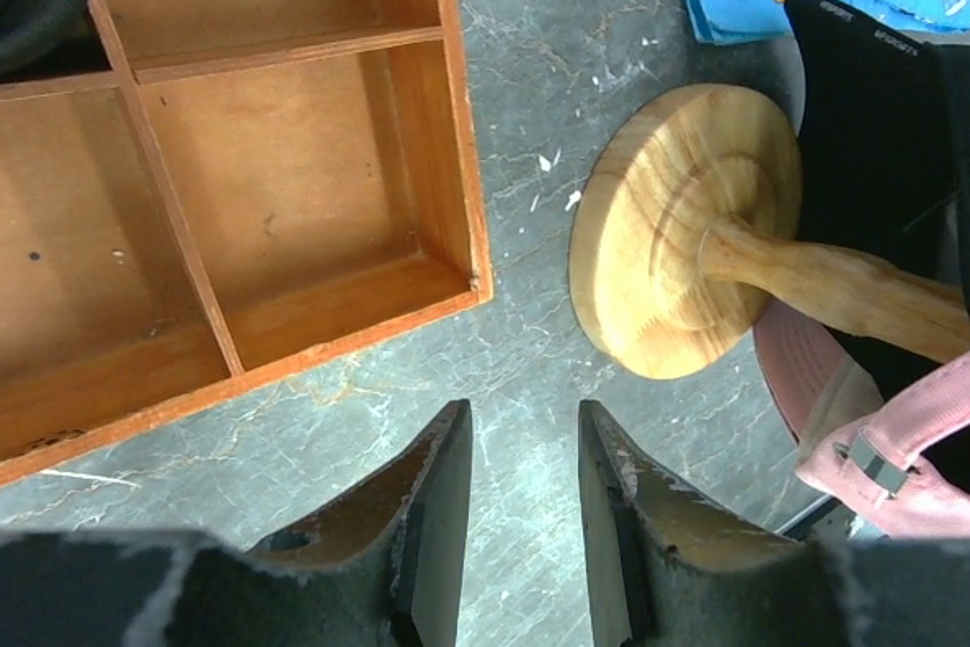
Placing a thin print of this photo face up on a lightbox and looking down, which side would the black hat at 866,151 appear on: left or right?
right
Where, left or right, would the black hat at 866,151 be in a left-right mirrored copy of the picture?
left
